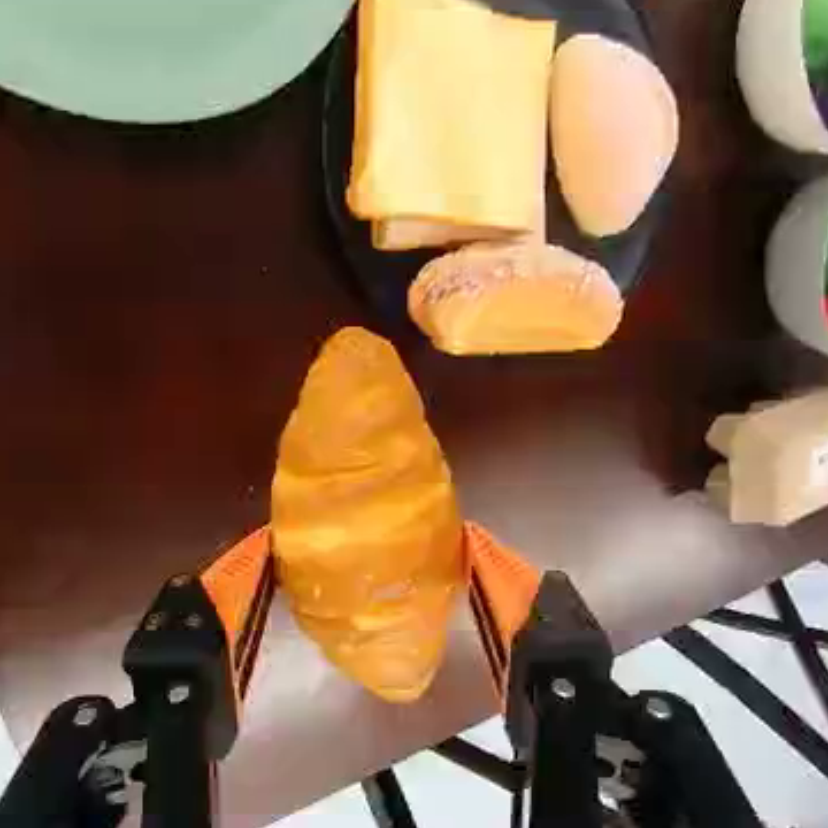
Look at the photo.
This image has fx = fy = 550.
The small beige carton near [803, 461], compared to the oblong roll near [514, 302], appears on the right side in the image.
Distance to the camera of the oblong roll near [514, 302], compared with the croissant near [366, 511]: farther.
Sliding the round bun near [612, 134] over to the oblong roll near [514, 302] would move it in the image in this vertical direction: down.
The side of the image the oblong roll near [514, 302] must move toward to reach the croissant near [366, 511] is the left.
To place the croissant near [366, 511] at the round bun near [612, 134], the robot would have to move it horizontally to the right in the image.
the croissant near [366, 511] is the destination; in depth from the camera, the small beige carton near [803, 461] goes closer
